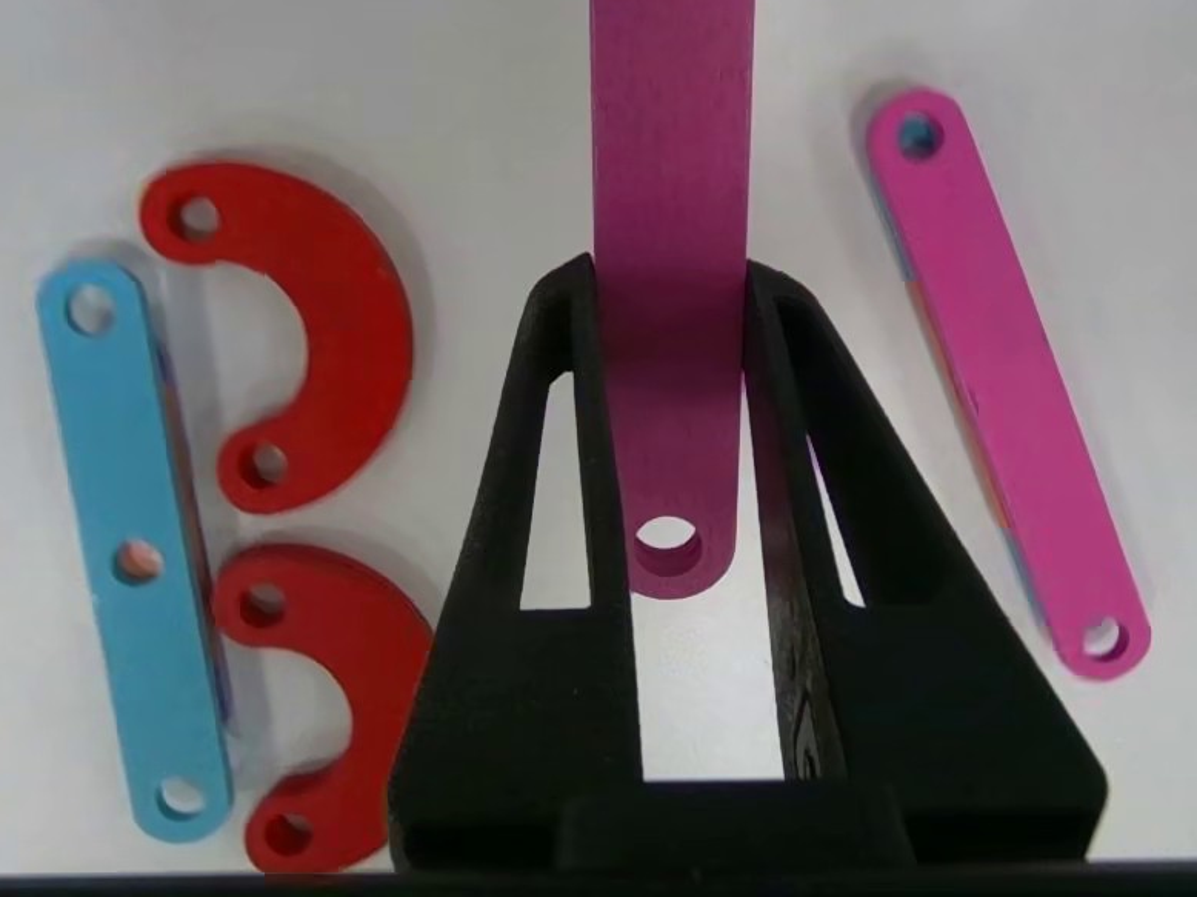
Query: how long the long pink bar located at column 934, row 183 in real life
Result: Approximately 130 mm.
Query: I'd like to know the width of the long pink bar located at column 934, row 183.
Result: Approximately 20 mm.
